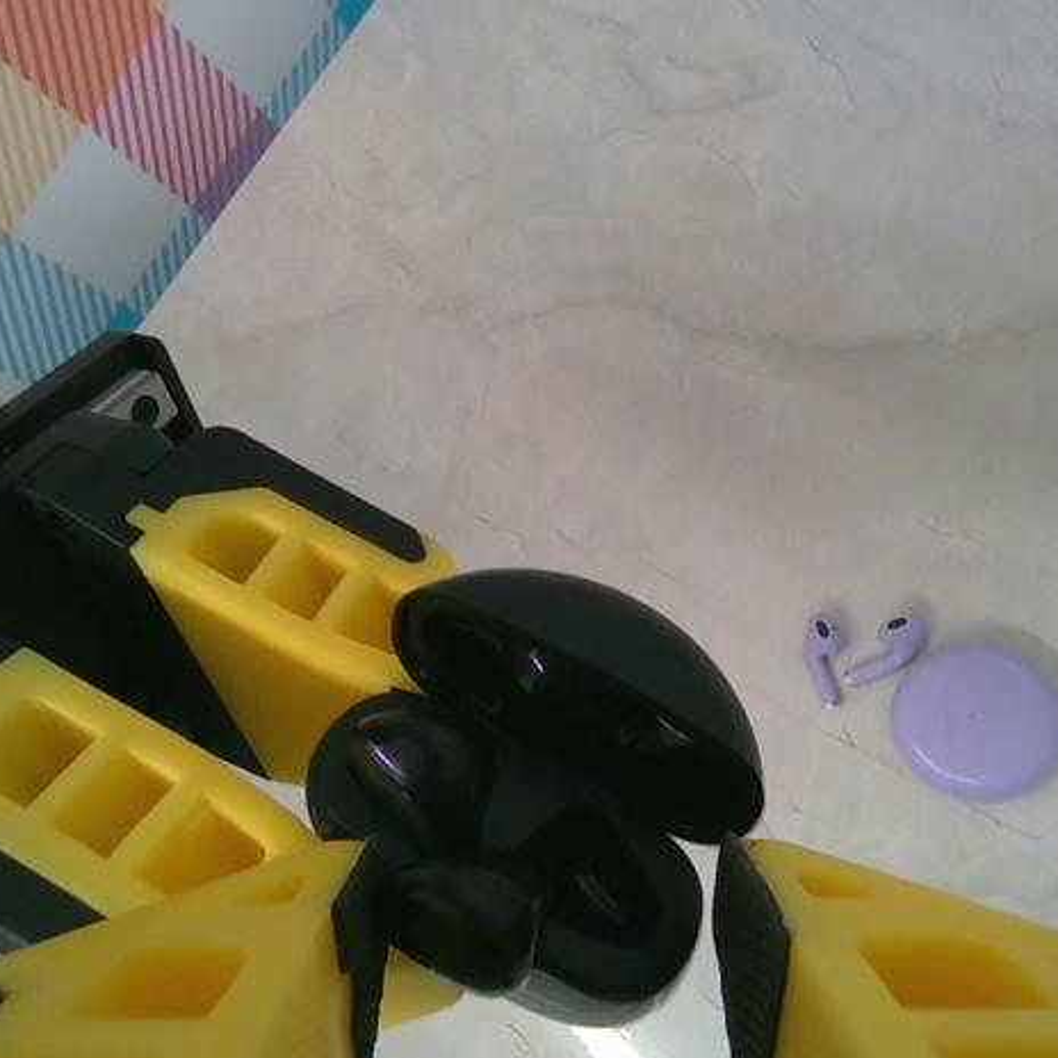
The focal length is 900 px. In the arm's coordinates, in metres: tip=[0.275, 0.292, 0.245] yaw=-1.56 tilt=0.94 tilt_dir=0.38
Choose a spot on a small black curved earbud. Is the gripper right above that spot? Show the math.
Small black curved earbud: at (464, 906)
Going straight down, the gripper lands at: (550, 888)
Gap right in the picture ≈ -0.003 m
Gap up in the picture ≈ -0.002 m
Picture right, in the arm's axes = (cos(yaw), sin(yaw)) = (cos(-1.56), sin(-1.56)) = (0.011, -1.000)
Picture up, in the arm's axes = (-sin(yaw), cos(yaw)) = (1.000, 0.011)
Move = gap right × picture right + gap up × picture up = -0.003 × (0.011, -1.000) + (-0.002) × (1.000, 0.011) = (-0.002, 0.003) m
Goal = tip + move = (0.275, 0.292) + (-0.002, 0.003) = (0.273, 0.295) m
Distance to move = √((-0.002)² + 0.003²) = 0.004 m
Lined up (within 0.02 m)? 0.004 < 0.02, so yes
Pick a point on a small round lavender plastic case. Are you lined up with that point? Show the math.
Small round lavender plastic case: at (977, 717)
Going straight down, the gripper lands at: (550, 888)
Gap right in the picture ≈ 0.040 m
Gap up in the picture ≈ 0.053 m
Picture right, in the arm's axes = (cos(yaw), sin(yaw)) = (cos(-1.56), sin(-1.56)) = (0.011, -1.000)
Picture up, in the arm's axes = (-sin(yaw), cos(yaw)) = (1.000, 0.011)
Move = gap right × picture right + gap up × picture up = 0.040 × (0.011, -1.000) + 0.053 × (1.000, 0.011) = (0.053, -0.039) m
Goal = tip + move = (0.275, 0.292) + (0.053, -0.039) = (0.328, 0.253) m
Distance to move = √(0.053² + (-0.039)²) = 0.066 m
Lined up (within 0.02 m)? 0.066 ≥ 0.02, so no
